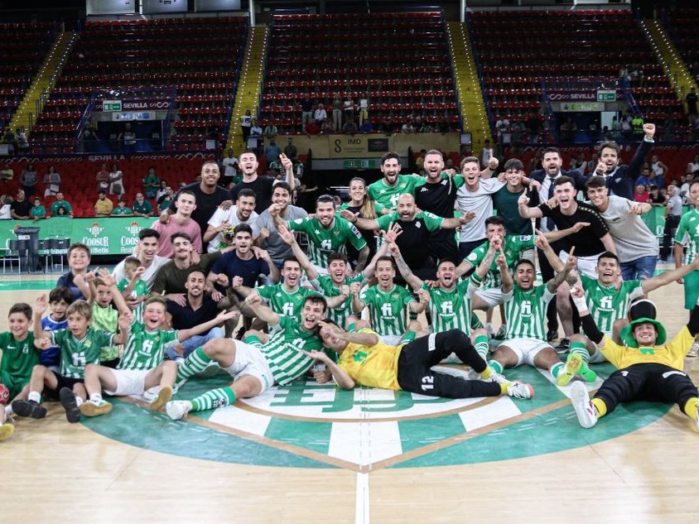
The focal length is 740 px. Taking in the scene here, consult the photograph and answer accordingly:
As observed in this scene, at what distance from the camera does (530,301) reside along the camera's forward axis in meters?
7.65

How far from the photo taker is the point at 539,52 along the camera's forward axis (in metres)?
28.5

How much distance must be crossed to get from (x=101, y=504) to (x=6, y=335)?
2.61m

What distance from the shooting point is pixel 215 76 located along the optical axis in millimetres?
27807

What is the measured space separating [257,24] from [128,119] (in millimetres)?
11660

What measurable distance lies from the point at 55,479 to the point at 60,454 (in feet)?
1.70

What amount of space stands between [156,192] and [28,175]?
146 inches

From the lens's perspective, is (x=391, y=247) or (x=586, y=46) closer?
(x=391, y=247)

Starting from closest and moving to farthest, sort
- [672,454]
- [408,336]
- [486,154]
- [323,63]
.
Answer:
1. [672,454]
2. [408,336]
3. [486,154]
4. [323,63]

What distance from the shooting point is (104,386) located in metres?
6.43

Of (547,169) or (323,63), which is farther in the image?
(323,63)

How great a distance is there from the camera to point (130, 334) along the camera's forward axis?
21.9 feet

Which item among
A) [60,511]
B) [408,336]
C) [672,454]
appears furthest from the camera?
[408,336]

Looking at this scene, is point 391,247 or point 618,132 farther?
point 618,132

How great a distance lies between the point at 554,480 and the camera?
457cm

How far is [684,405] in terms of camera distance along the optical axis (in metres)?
5.68

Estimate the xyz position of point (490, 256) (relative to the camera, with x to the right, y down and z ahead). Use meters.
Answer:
(1.41, -0.06, 7.46)

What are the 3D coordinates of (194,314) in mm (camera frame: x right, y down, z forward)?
(-1622, 554, 7744)

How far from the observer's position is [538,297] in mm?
7663

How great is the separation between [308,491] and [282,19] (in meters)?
30.0

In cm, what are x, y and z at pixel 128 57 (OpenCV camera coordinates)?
(-860, -797, 2881)

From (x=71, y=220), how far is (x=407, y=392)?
1362 centimetres

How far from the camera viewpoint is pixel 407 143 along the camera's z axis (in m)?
22.7
